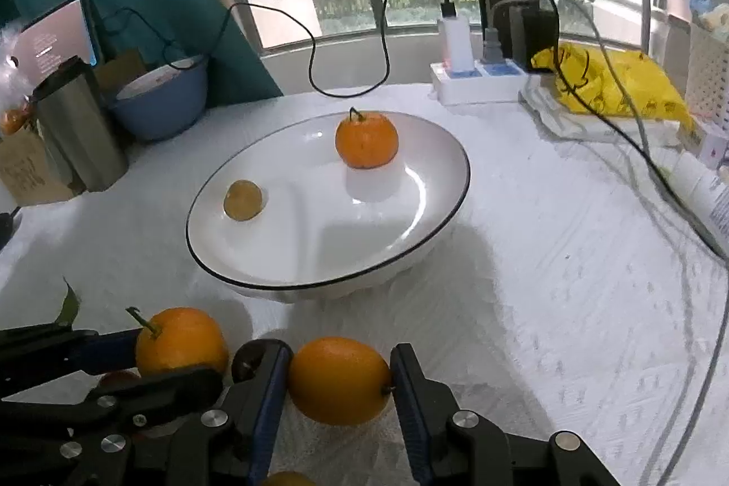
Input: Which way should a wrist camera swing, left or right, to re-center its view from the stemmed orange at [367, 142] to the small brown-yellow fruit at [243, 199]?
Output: left
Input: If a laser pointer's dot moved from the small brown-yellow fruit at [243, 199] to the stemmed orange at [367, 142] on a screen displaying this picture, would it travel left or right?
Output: right
